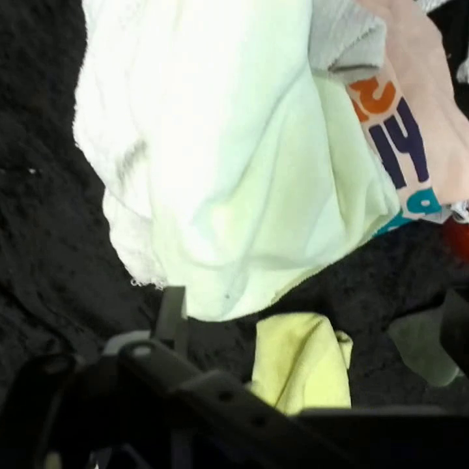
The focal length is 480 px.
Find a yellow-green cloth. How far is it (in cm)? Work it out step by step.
Pixel: (303, 352)
Endpoints: (255, 362), (348, 365)
Size in the image = sqrt((348 - 255)^2 + (365 - 362)^2) = 93 px
Real size: about 8.0 cm
Depth = focal length * real size / size in the image = 480 * 8.0 / 93 = 41.3 cm
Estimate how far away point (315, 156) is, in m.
0.272
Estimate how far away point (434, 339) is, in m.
0.402
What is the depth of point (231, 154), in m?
0.242
